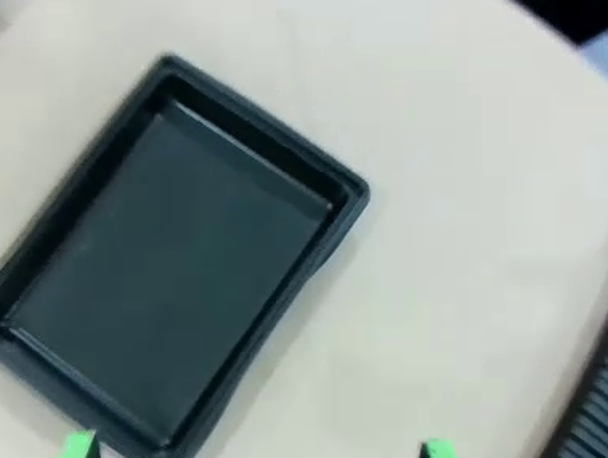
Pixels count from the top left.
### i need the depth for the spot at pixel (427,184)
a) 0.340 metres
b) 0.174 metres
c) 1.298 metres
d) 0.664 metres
a

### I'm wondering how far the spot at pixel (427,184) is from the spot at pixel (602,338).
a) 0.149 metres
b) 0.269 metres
a

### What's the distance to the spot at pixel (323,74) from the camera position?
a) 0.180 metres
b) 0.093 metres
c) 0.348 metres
c

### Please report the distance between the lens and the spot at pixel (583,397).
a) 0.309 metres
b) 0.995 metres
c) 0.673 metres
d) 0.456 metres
a

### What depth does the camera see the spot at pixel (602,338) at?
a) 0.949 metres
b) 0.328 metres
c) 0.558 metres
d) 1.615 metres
b

